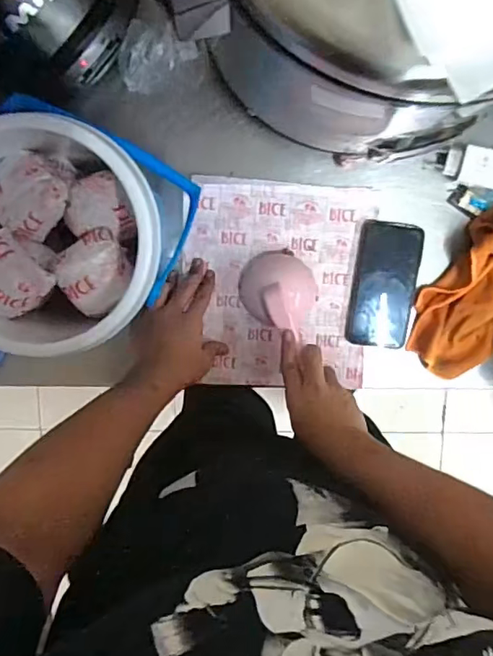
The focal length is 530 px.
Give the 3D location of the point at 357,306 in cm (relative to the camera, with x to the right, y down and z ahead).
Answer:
(15.0, -2.9, 72.4)

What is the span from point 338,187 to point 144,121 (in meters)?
0.268

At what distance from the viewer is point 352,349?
2.404ft

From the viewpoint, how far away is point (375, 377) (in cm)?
155.7

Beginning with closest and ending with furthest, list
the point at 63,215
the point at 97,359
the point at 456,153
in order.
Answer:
the point at 63,215
the point at 456,153
the point at 97,359

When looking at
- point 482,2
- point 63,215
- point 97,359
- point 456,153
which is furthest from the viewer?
point 97,359

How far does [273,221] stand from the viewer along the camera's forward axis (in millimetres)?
702

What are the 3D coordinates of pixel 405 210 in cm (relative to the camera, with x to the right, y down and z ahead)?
(20.9, -15.5, 70.6)

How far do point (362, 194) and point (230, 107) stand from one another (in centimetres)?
20.3

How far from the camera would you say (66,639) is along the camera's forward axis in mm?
375

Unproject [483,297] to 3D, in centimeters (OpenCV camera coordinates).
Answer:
(30.4, -4.0, 69.3)

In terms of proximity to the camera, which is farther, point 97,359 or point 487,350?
point 97,359

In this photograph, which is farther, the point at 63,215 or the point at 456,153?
the point at 456,153

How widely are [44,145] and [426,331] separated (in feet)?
1.714

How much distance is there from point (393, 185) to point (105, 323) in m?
0.427

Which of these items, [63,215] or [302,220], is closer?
[63,215]

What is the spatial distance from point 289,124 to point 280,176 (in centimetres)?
7.7

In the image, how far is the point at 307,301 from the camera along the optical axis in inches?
27.61

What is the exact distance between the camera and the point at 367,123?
2.036ft

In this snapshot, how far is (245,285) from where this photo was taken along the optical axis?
72.2 cm

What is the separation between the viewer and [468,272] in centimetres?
68.6

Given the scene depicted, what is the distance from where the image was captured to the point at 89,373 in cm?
98.2

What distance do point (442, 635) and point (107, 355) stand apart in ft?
2.682
